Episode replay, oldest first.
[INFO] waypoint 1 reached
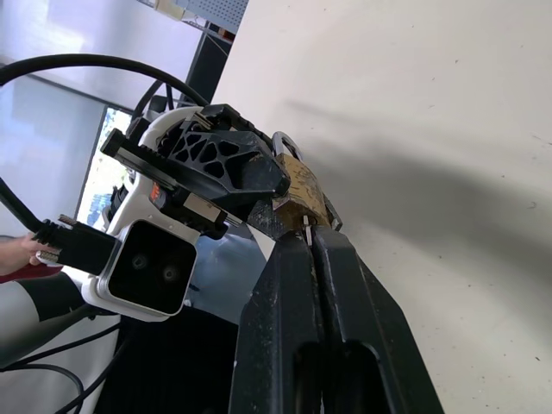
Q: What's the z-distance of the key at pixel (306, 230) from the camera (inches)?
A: 3.8
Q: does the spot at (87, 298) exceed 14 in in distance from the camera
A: No.
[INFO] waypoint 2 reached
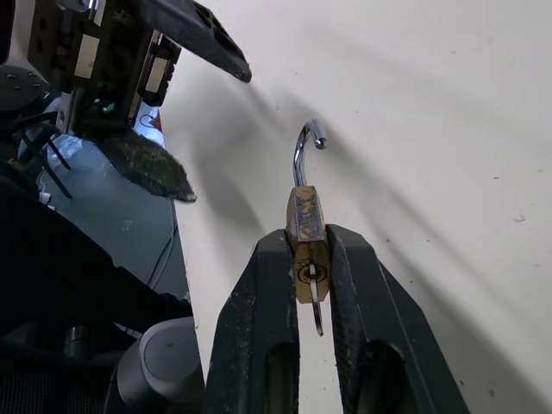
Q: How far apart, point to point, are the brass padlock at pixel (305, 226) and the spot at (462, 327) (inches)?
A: 2.6
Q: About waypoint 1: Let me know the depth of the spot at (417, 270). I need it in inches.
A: 6.9
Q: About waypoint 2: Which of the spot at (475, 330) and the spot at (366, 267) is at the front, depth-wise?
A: spot at (366, 267)
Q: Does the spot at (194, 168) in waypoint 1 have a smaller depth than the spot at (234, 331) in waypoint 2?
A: No.
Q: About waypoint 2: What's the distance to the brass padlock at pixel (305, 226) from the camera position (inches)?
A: 3.7
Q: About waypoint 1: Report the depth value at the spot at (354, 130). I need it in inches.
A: 9.9
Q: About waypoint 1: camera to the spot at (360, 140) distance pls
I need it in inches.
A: 9.6
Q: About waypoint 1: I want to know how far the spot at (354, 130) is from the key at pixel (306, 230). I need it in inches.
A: 6.9
